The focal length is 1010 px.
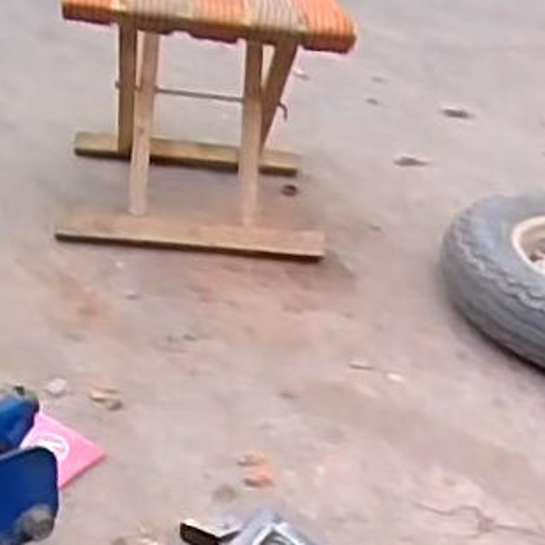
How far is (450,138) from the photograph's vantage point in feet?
5.097

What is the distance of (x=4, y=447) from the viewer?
66.3 centimetres

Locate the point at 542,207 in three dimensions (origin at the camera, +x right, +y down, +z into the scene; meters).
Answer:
(0.308, -0.075, 1.166)

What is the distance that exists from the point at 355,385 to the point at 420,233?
359 mm

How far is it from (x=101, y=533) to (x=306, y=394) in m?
0.253

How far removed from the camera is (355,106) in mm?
1722

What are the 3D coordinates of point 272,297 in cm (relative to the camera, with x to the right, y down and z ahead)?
(0.0, 2.6, 108.2)

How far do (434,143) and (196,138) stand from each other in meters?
0.400

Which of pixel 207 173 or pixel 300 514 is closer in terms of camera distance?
pixel 300 514

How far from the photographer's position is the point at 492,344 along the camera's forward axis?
1025 millimetres

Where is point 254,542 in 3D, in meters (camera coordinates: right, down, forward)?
(-0.013, 0.197, 0.743)

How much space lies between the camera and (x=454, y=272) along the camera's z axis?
1.056m

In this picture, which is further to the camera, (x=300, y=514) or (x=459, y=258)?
(x=459, y=258)

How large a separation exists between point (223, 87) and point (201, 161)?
0.673 feet

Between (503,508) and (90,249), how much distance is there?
0.527m

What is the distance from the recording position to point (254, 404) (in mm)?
917

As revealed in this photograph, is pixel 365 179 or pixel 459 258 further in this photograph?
pixel 365 179

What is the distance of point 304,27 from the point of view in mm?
1012

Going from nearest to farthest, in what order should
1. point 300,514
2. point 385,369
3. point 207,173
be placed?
point 300,514 → point 385,369 → point 207,173

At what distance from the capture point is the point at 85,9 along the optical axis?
99.8 centimetres

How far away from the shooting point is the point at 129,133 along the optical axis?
1238 mm

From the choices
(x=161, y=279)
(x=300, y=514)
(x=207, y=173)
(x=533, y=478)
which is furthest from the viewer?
(x=207, y=173)

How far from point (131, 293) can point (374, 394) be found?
280 mm
